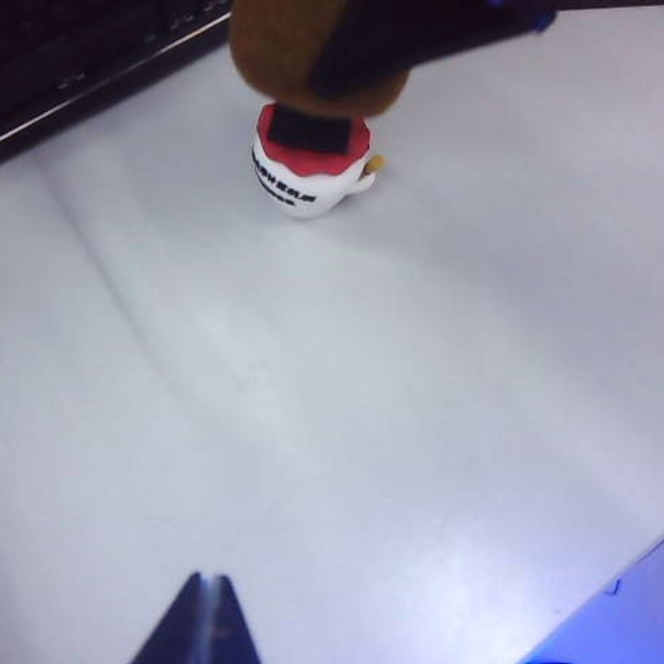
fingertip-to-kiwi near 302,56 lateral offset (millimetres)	right: 19
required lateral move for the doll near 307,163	right
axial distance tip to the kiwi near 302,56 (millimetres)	177
